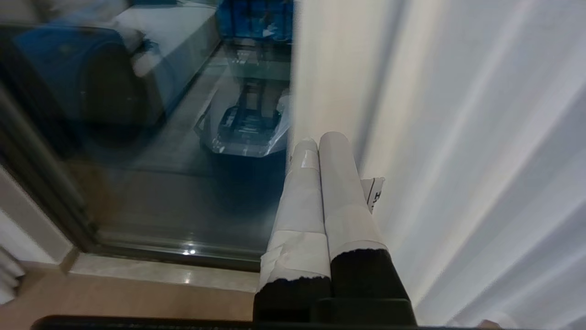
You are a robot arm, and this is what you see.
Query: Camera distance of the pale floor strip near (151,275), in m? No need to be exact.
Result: 1.24 metres
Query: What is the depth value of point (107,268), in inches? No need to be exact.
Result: 50 inches
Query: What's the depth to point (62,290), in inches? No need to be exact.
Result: 48 inches
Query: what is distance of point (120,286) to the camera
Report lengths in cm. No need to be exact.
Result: 122 centimetres
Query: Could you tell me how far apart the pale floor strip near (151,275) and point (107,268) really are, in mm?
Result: 217 millimetres
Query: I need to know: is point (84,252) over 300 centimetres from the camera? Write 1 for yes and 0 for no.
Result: 0
